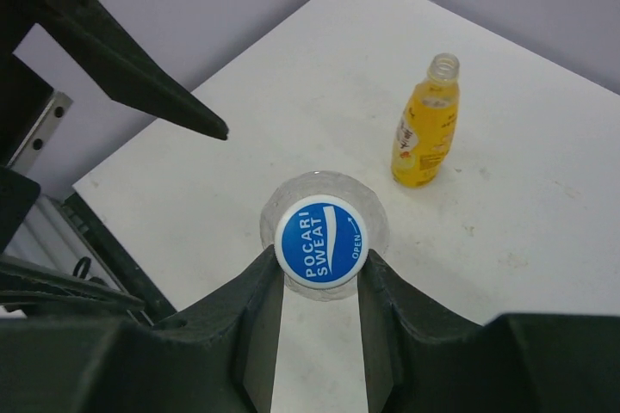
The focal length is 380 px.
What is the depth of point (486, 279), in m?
0.485
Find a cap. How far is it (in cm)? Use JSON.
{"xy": [321, 237], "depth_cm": 11.2}
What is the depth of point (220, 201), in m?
0.569
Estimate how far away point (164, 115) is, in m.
0.194
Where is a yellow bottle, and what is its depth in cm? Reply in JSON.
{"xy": [423, 142], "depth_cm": 45.4}
